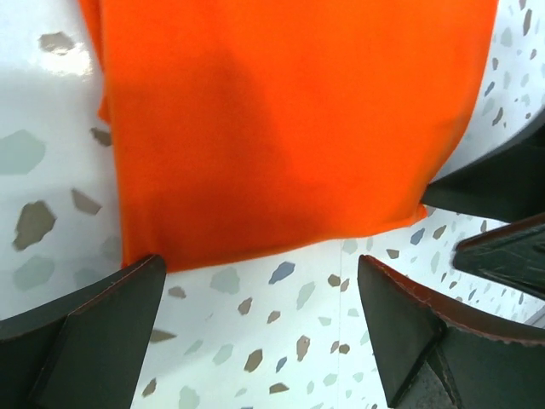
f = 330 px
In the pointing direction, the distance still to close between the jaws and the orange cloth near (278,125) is 50 mm.
